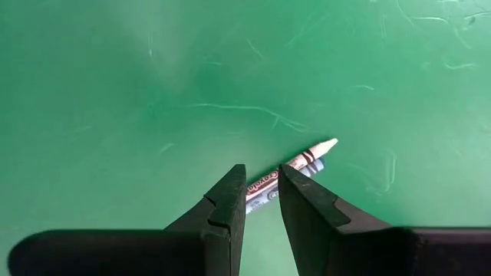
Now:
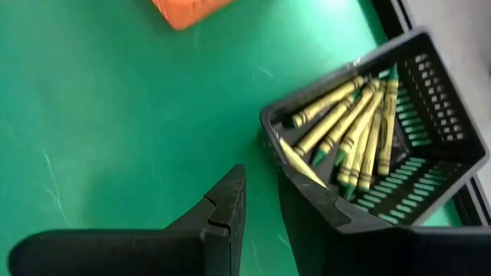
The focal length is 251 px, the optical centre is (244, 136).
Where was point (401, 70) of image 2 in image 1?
out of view
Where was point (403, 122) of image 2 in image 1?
out of view
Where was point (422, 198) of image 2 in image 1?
out of view
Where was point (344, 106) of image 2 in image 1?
out of view
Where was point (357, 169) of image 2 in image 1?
out of view
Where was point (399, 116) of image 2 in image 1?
out of view
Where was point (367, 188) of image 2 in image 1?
out of view
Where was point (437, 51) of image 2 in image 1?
out of view
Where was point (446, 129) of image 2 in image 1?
out of view
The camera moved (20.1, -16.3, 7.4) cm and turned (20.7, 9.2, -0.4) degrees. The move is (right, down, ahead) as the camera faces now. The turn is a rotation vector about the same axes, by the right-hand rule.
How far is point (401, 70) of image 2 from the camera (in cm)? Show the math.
Match in image 1: out of view, so can't triangulate
Depth ≈ 20.5 cm
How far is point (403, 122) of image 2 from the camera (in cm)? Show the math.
Match in image 1: out of view, so can't triangulate
Depth ≈ 22.1 cm
